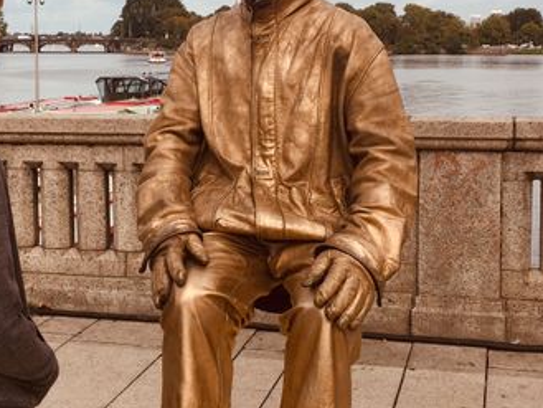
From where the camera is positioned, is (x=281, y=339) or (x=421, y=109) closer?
(x=281, y=339)

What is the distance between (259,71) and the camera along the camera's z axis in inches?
134

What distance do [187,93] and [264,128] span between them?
32 cm

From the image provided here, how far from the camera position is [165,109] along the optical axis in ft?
11.6

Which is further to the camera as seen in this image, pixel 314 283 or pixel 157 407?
pixel 157 407

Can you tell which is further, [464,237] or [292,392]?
[464,237]

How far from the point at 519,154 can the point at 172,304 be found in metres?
3.82

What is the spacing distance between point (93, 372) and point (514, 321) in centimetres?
256

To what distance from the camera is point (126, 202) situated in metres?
7.01

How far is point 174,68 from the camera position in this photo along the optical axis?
11.6 feet

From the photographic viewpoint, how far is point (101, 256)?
23.6ft

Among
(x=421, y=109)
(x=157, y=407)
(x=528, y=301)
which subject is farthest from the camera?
(x=421, y=109)

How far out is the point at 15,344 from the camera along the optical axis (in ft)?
7.50

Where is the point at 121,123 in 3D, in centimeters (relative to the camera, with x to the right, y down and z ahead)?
(-98, -53, 675)

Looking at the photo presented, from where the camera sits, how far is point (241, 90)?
11.2ft

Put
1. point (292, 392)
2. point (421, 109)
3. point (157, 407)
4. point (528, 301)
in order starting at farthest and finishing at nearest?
point (421, 109), point (528, 301), point (157, 407), point (292, 392)

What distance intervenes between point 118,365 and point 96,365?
127 mm

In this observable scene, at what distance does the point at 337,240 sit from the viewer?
314 cm

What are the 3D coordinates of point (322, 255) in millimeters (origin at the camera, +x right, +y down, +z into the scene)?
(150, 150, 3112)

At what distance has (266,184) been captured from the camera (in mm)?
3361

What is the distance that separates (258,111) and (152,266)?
23.9 inches

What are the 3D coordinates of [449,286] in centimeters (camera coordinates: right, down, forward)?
(110, 51, 659)

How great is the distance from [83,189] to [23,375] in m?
4.76
